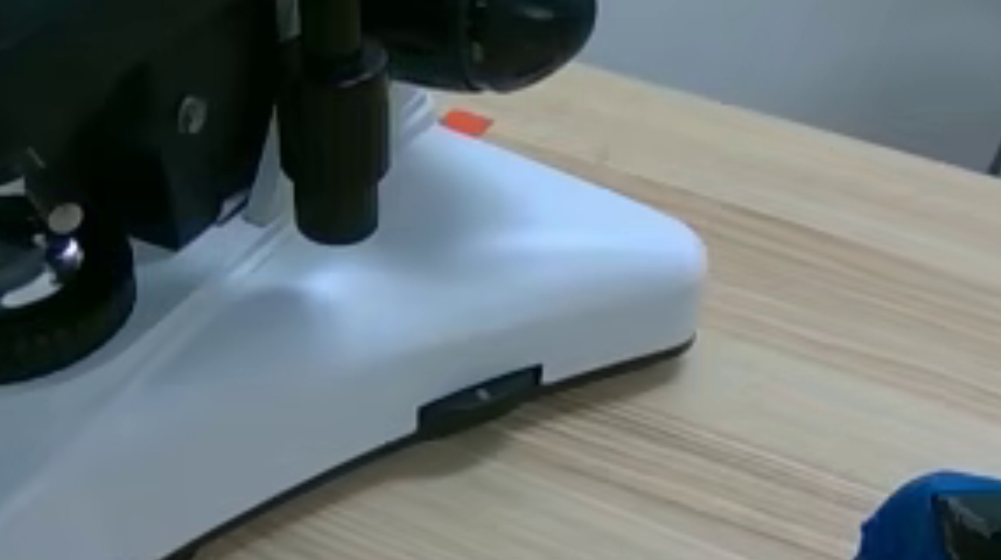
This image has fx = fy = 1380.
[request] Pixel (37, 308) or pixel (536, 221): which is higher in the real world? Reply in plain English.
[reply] Pixel (37, 308) is higher.
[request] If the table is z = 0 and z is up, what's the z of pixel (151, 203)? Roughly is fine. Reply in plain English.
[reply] Its height is 9 centimetres.
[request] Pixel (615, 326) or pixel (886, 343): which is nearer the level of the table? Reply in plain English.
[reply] Pixel (886, 343) is lower.
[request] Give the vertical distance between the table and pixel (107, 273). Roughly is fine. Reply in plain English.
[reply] It's 9 centimetres up.
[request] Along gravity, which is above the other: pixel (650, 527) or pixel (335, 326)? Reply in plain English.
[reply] Pixel (335, 326) is higher.
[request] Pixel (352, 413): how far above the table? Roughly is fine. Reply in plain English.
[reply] It's 3 centimetres up.
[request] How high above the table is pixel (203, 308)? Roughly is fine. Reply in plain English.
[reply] Its height is 7 centimetres.
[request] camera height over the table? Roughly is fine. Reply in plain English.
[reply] It's 28 centimetres up.
